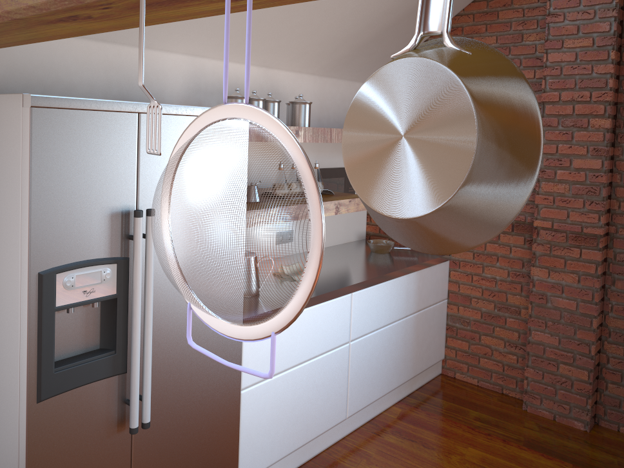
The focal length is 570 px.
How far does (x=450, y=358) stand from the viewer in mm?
4153

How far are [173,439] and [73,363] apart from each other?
1.93ft

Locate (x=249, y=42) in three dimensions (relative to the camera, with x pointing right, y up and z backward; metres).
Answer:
(-0.07, 0.21, -0.60)

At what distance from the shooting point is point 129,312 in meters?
2.07

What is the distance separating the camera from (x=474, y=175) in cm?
41

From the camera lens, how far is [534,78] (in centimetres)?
351

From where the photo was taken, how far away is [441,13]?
18.0 inches

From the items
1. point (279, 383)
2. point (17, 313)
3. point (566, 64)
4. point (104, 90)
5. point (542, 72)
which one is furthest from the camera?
point (542, 72)

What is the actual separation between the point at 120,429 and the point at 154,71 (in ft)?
5.40

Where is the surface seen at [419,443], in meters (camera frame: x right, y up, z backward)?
(0.59, -1.14, -3.28)

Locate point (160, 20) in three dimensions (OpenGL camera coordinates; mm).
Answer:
(-274, 384, -985)

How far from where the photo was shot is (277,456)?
2851mm

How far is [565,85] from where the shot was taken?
326 cm

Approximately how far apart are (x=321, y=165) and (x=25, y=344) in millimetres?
2463

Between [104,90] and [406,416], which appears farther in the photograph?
[406,416]

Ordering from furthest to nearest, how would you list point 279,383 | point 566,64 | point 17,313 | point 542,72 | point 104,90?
point 542,72 → point 566,64 → point 279,383 → point 104,90 → point 17,313

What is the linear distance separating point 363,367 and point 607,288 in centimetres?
152

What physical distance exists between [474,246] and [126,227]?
1.71m

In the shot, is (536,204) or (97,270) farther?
(536,204)

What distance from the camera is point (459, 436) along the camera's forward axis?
11.1ft

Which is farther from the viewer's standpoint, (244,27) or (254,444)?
(244,27)

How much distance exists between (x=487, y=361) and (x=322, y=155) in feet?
5.87

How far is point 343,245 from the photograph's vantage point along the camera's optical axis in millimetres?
4173
